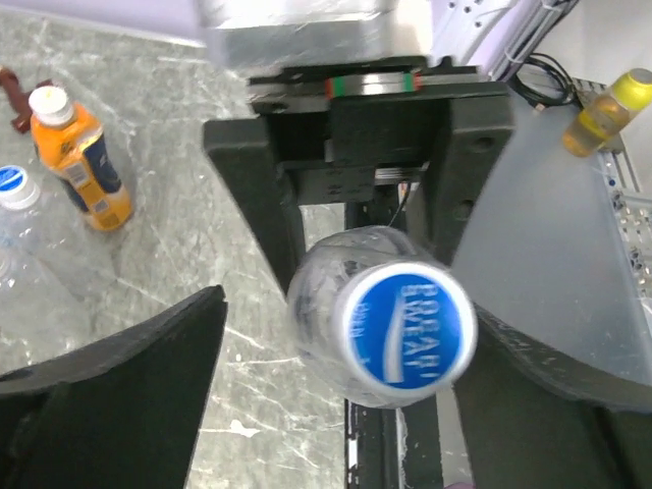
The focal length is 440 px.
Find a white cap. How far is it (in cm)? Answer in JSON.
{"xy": [52, 106], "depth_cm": 39.1}
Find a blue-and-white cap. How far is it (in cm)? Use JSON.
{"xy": [402, 315], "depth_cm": 9.4}
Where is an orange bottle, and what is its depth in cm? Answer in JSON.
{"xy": [66, 129], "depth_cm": 41.3}
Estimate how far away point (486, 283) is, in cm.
67.2
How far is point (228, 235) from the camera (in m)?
0.61
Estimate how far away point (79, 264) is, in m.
0.49
